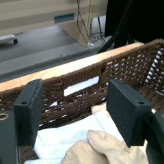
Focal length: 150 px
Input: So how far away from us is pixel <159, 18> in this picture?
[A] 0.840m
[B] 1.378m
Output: [B] 1.378m
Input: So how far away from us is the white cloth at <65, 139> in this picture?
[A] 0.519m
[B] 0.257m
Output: [B] 0.257m
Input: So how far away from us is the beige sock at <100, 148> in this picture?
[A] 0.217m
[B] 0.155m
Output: [A] 0.217m
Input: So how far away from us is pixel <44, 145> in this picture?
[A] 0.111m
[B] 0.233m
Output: [B] 0.233m
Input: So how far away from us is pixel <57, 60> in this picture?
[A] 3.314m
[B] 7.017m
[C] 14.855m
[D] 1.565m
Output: [D] 1.565m
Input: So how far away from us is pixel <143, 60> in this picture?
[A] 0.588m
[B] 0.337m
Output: [B] 0.337m
